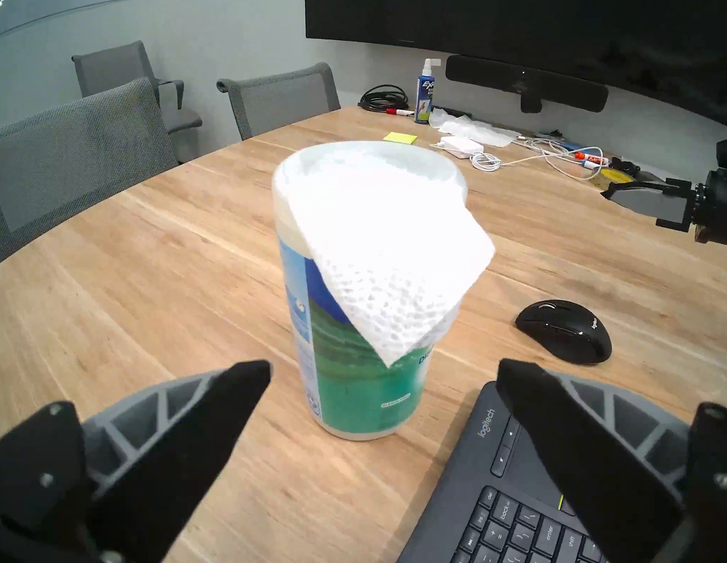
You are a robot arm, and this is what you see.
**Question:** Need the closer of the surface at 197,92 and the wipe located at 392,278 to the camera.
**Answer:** the wipe located at 392,278

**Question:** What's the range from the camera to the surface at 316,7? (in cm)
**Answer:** 109.6 centimetres

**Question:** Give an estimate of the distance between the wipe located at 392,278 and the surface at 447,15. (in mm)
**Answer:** 1113 millimetres

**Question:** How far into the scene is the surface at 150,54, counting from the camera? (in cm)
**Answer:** 194.0 centimetres

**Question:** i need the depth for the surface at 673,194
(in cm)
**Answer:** 27.0 centimetres

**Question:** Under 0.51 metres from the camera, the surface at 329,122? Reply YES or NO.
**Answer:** NO

